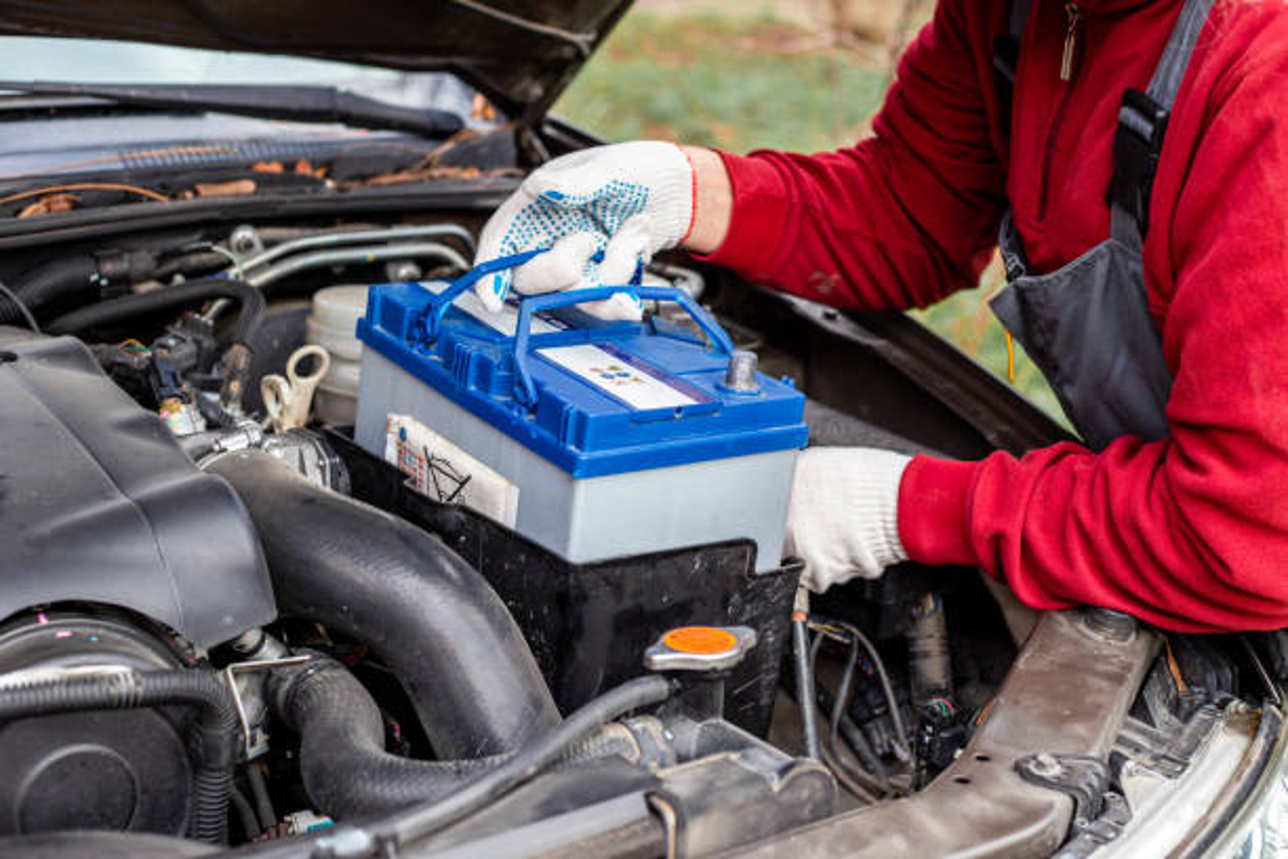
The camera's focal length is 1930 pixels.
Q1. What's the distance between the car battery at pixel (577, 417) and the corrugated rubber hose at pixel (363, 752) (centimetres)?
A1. 21

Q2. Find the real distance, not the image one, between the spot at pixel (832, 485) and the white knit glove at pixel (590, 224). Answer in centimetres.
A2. 27

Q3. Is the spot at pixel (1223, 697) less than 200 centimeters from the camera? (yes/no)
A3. yes

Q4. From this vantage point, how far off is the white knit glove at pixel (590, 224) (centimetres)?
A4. 138

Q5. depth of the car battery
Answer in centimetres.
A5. 104

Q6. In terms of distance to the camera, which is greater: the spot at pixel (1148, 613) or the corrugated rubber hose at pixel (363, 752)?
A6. spot at pixel (1148, 613)

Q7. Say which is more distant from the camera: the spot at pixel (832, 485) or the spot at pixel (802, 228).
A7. spot at pixel (802, 228)

